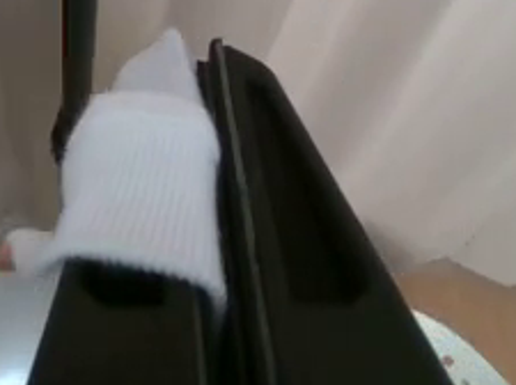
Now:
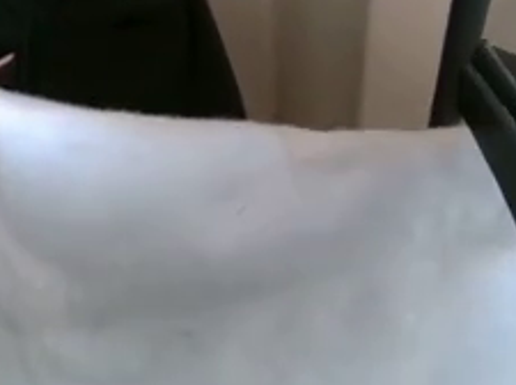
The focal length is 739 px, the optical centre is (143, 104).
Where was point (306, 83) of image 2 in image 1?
out of view
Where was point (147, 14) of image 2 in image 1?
out of view
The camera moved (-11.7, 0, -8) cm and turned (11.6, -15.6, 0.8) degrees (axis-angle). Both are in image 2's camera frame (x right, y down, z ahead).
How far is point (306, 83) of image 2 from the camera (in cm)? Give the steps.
Match in image 1: out of view, so can't triangulate
Estimated depth ≈ 83.0 cm
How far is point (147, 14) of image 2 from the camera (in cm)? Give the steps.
Match in image 1: out of view, so can't triangulate
Estimated depth ≈ 58.8 cm
